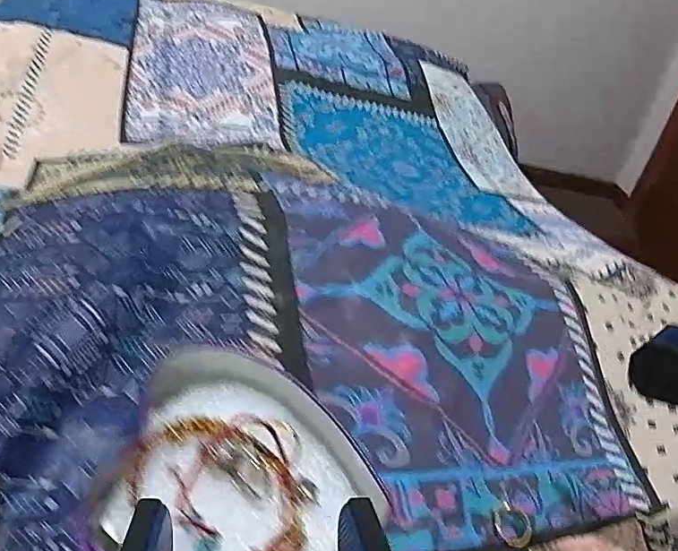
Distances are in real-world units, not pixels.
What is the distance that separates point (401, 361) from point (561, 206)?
1.908 m

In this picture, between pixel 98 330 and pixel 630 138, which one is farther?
pixel 630 138

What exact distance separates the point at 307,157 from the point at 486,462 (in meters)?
0.392

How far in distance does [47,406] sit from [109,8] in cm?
60.7

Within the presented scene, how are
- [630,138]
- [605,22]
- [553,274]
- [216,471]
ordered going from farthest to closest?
1. [630,138]
2. [605,22]
3. [553,274]
4. [216,471]

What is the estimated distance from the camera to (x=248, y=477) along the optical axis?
6.91 inches

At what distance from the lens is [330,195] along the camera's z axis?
343mm

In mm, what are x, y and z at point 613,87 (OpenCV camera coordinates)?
(1050, -747, 1826)

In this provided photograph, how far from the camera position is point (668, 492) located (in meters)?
0.264

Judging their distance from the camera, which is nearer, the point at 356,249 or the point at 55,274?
the point at 55,274

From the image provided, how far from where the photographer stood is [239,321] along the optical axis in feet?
0.836

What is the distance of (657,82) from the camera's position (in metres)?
1.856

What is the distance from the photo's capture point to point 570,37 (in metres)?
1.640

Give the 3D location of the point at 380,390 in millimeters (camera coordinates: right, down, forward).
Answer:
(20, 53, 252)

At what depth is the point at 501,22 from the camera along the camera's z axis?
1547mm

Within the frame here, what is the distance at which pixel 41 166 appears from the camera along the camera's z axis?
0.419 meters

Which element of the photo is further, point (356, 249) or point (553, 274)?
point (553, 274)

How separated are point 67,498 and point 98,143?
389mm

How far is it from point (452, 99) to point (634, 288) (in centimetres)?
44.9

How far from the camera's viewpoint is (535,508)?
234 millimetres

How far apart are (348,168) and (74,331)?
1.304 ft

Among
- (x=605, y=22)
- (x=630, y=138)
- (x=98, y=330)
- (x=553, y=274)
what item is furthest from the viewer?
(x=630, y=138)

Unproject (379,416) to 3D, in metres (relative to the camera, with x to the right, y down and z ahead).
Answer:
(0.019, 0.062, 0.241)
